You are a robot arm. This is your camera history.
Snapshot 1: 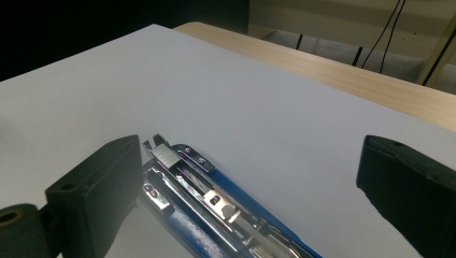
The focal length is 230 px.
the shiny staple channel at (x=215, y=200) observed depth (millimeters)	146
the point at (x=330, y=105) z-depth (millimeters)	249
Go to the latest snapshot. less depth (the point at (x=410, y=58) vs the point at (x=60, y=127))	point at (x=60, y=127)
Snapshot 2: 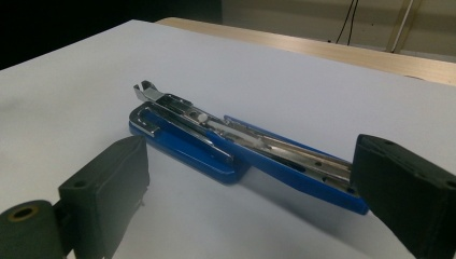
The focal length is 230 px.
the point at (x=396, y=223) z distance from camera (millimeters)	74
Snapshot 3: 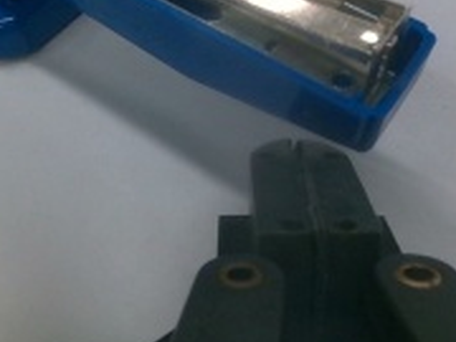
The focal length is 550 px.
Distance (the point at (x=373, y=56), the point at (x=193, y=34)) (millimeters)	32
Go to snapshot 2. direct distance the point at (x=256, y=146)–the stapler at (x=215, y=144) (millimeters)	35
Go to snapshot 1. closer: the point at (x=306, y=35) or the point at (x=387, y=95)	point at (x=387, y=95)
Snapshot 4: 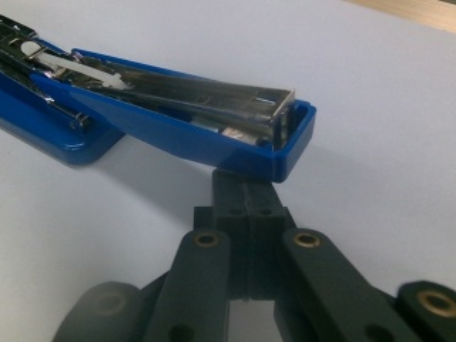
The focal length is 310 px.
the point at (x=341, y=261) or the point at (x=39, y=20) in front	point at (x=341, y=261)
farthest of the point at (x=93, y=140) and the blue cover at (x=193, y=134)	point at (x=93, y=140)
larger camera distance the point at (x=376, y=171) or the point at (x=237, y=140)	point at (x=376, y=171)
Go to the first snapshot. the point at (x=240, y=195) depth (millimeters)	171
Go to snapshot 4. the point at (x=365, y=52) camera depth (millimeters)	198
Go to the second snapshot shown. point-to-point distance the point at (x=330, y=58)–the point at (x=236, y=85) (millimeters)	171
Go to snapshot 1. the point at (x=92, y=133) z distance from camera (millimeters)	251
